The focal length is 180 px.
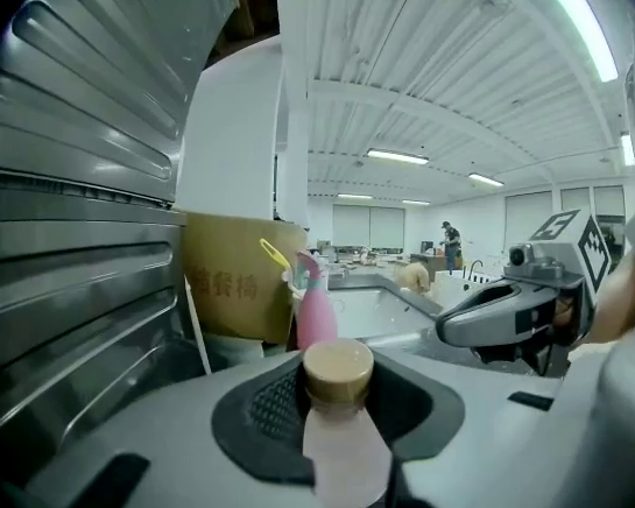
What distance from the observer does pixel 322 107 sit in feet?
6.889

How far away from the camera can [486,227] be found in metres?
3.591

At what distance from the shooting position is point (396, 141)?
2750mm

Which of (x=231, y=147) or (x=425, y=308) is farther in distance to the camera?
(x=231, y=147)

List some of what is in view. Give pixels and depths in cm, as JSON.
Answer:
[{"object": "cap", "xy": [339, 368], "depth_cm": 7.4}]

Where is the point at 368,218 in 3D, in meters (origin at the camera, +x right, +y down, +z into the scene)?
(1.747, -1.240, 5.847)

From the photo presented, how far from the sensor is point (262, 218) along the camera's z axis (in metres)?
1.134

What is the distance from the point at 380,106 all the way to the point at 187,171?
7.441 ft

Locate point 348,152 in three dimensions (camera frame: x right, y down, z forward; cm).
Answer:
(62.1, -212.2, 335.7)

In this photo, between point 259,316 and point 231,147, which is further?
point 231,147

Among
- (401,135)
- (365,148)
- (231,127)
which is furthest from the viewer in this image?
(365,148)

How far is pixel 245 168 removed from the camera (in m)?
1.097

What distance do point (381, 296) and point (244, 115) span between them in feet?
4.851

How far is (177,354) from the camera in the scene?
310 millimetres

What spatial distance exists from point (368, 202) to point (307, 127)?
4349mm

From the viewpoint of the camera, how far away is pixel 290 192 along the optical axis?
1.992 metres

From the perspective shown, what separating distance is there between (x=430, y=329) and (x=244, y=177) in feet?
4.196

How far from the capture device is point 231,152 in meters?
1.077
